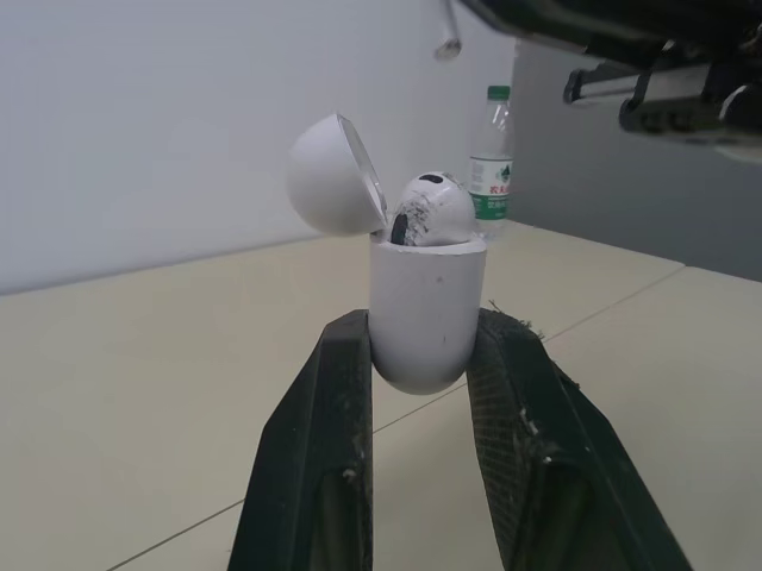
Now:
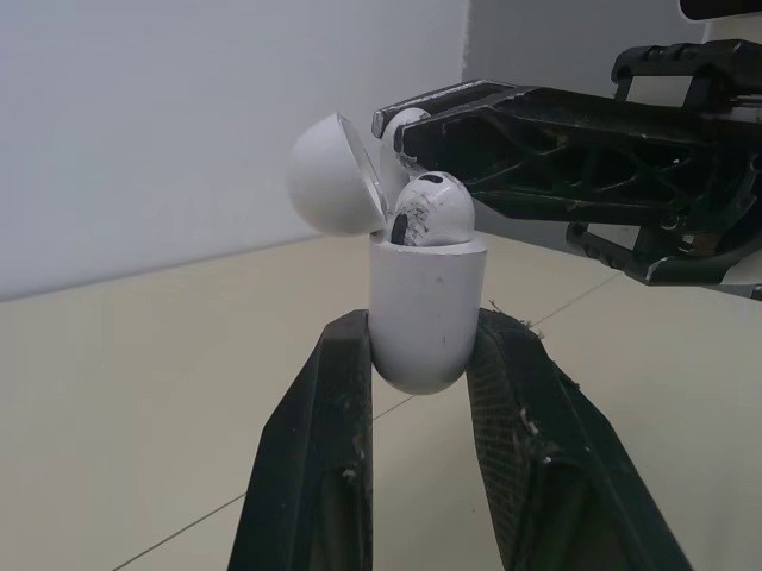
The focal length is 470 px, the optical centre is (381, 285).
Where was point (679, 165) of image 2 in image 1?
moved
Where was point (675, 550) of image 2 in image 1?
on the gripper
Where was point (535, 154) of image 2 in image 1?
moved
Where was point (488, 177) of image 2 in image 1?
moved
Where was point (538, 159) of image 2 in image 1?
moved
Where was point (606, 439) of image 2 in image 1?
on the gripper
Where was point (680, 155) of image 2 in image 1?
moved
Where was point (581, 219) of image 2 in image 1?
moved
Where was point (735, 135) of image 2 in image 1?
moved
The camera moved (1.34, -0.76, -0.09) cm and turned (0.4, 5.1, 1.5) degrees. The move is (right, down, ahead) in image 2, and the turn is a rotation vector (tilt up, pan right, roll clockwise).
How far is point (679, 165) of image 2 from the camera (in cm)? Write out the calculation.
Match in image 1: it moved, so can't triangulate
Depth by eye ≈ 10.5 cm
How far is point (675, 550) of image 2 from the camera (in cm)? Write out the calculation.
Match in image 1: it moves with the camera, so can't triangulate
Depth by eye ≈ 5.2 cm
